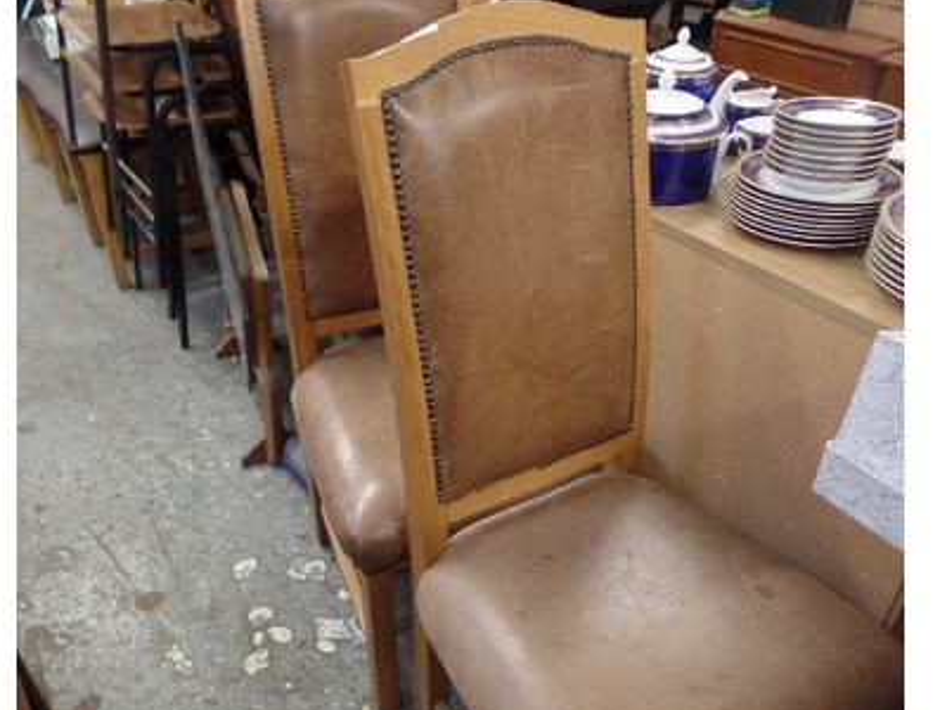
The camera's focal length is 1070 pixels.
Where along the depth axis is the brown leather seat cushion located at column 649, row 673, counting from the camera? Answer in meters. -> About 1.14 metres
Give an estimate of the overall length of the chair backrest located at column 507, row 252. Answer in meters. -> About 0.55 metres
Say the depth of the blue and white ceramic lidded pot located at column 685, row 140. Answer in meters. -> About 1.36 metres
How far does the ceramic pot lid located at column 678, row 110 lie from the point of view of this shot? Answer in meters. -> About 1.36 metres
Work out how far the chair backrest located at column 507, row 252 is from the camera's viewpoint. Answer in meters. -> About 1.17 metres
